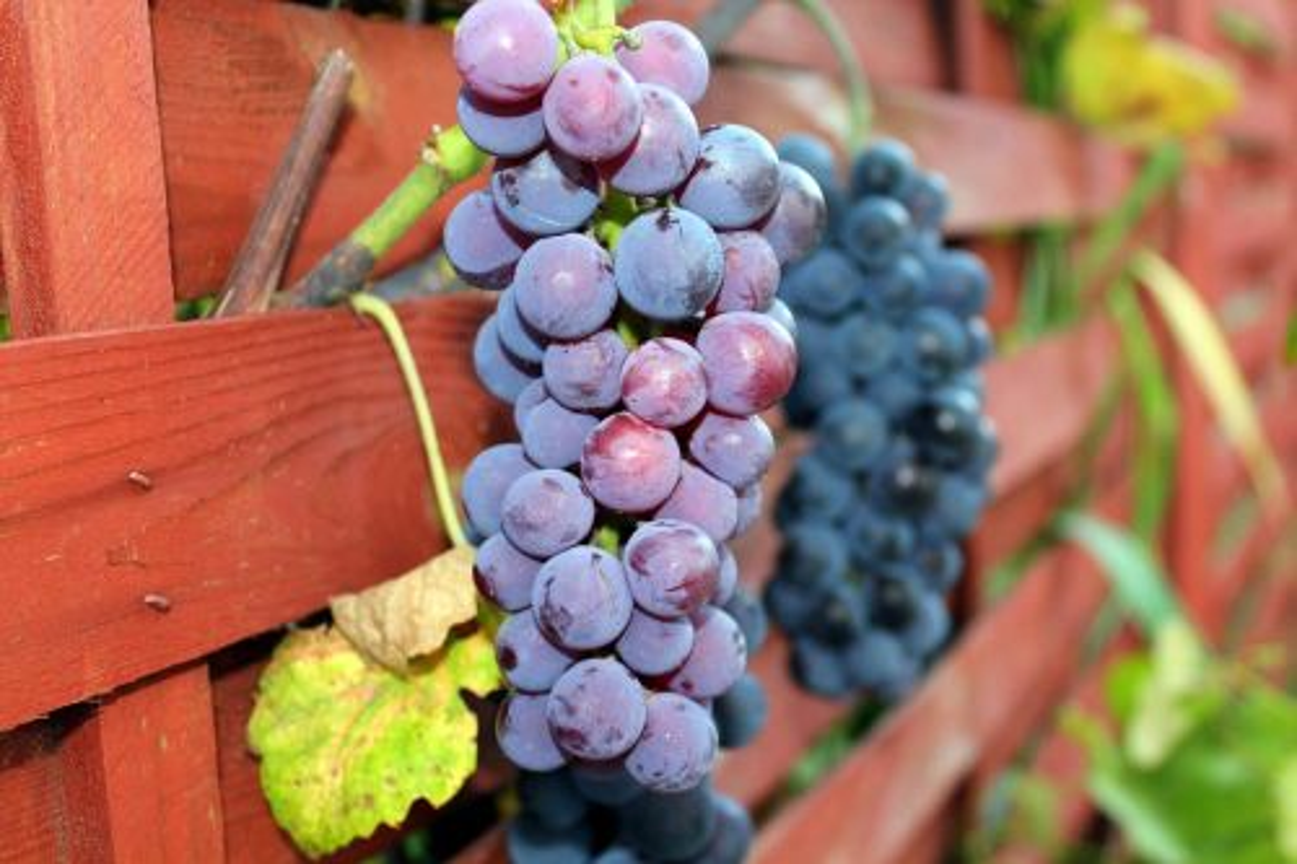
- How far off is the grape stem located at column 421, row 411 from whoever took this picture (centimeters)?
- 41.2 cm.
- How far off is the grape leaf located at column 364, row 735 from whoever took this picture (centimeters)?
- 39.4 cm.
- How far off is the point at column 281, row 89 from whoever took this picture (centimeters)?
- 40.5 cm.
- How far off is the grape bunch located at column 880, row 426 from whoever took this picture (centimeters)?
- 49.7 cm.
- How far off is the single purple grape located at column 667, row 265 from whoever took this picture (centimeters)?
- 34.8 cm.
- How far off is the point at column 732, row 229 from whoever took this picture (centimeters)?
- 36.4 cm.
